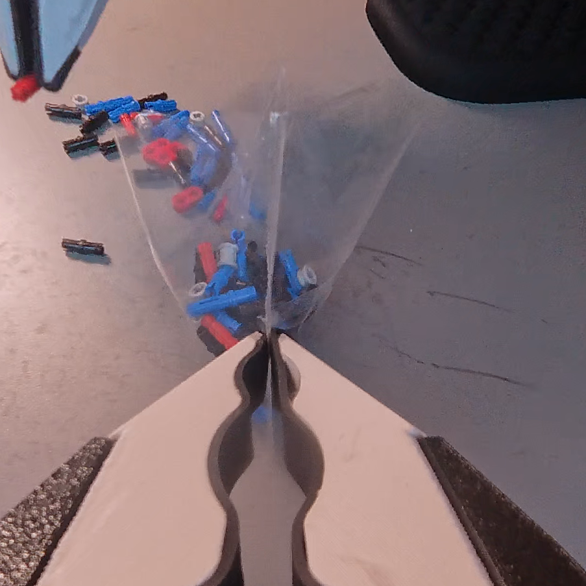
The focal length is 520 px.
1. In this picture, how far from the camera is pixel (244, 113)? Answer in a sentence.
That's 29.3 centimetres.
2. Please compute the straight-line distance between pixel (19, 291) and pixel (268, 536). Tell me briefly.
Best guess: 13.5 centimetres.
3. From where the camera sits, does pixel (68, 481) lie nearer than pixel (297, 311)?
yes
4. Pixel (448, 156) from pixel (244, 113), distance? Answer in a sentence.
It's about 10.8 centimetres.
